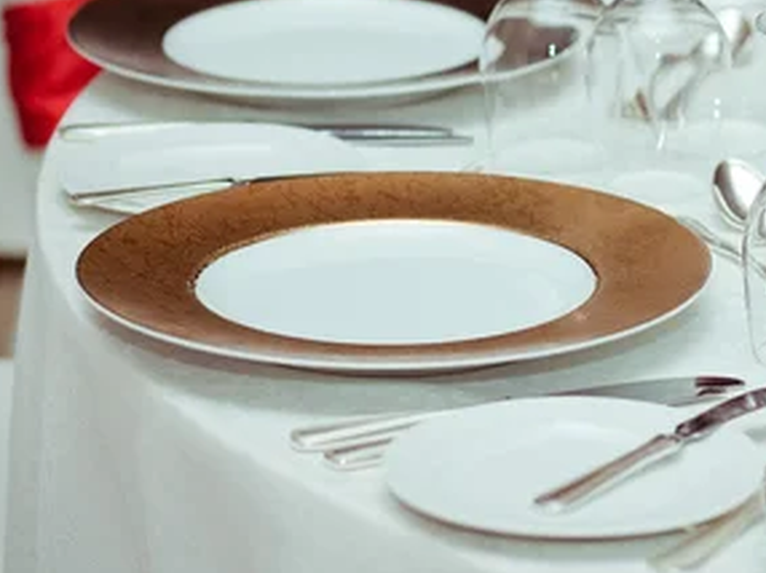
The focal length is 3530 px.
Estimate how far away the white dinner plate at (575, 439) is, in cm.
158.6
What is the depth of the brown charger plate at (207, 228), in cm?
181.2
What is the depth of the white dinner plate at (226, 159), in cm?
200.0
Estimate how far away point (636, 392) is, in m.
1.661
